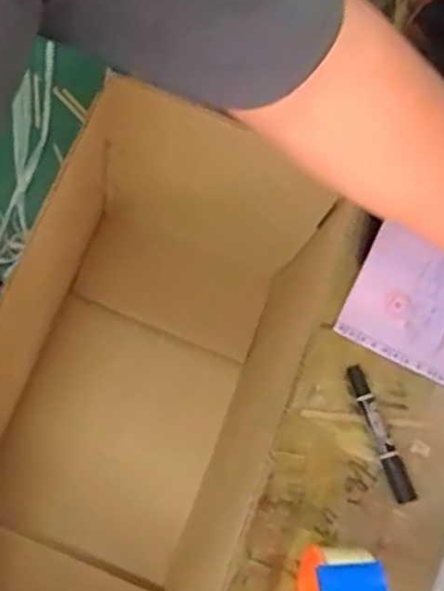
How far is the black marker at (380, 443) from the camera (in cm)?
71.6
